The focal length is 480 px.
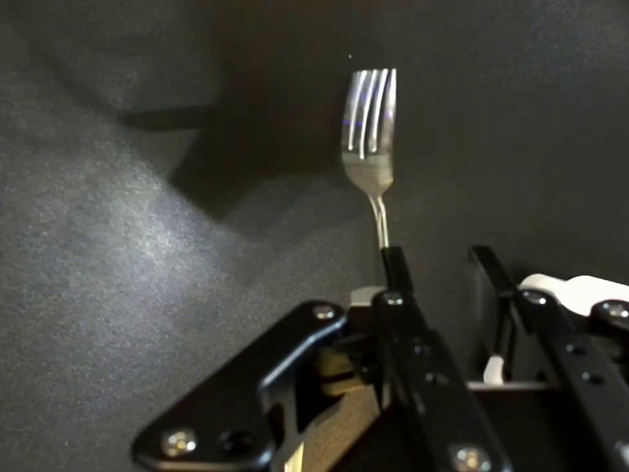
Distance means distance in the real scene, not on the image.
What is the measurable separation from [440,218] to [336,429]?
13.7cm

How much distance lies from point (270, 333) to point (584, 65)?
0.238 metres

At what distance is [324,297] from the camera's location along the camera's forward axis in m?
0.256

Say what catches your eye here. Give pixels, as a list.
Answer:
- metal fork (371,174)

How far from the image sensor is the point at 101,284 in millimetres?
229

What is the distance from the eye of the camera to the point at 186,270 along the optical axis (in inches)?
9.28

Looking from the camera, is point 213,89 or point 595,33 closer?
point 213,89

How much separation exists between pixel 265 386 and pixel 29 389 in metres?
0.192

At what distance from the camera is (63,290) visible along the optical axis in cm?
22.6

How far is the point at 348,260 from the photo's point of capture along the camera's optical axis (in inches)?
9.96

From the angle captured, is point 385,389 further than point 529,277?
No

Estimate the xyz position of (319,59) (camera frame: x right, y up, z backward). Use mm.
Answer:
(3, 81, -221)

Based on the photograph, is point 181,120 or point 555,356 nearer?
point 555,356

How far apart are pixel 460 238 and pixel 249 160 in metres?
0.123

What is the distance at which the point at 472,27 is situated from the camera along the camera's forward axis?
231mm

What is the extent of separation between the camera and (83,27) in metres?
0.199

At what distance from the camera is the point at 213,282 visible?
0.788 ft

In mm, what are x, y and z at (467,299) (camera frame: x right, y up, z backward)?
(90, -38, -277)
